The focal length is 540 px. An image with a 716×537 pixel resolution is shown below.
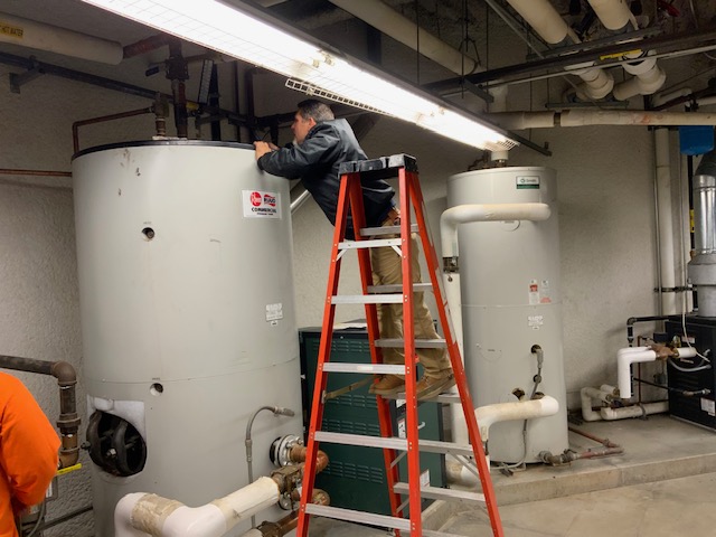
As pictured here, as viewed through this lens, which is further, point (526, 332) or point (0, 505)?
point (526, 332)

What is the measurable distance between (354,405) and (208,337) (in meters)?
1.03

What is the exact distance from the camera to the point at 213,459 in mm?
2137

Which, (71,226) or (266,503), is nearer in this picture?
(266,503)

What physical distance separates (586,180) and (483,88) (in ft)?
5.19

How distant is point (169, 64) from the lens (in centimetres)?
273

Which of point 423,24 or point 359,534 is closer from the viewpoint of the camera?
point 359,534

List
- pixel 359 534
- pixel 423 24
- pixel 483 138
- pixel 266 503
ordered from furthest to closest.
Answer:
pixel 423 24 → pixel 483 138 → pixel 359 534 → pixel 266 503

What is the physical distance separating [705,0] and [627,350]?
101 inches

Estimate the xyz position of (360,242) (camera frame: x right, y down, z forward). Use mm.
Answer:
(10, -94, 1937)

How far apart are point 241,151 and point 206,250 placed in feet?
1.44

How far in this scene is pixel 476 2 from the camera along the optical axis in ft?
13.9

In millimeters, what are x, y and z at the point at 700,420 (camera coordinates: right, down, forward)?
(2612, 1155, 4117)

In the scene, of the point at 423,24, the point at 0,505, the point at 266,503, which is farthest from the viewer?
the point at 423,24

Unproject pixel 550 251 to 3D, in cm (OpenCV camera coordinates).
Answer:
(129, -12, 362)

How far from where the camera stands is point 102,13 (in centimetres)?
295

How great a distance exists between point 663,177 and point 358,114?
9.09 feet

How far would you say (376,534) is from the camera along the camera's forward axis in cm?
274

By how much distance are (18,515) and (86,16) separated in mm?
2447

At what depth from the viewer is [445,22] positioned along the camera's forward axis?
430cm

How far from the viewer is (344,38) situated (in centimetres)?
418

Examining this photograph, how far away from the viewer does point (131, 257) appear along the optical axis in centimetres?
209

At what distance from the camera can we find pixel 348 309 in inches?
166
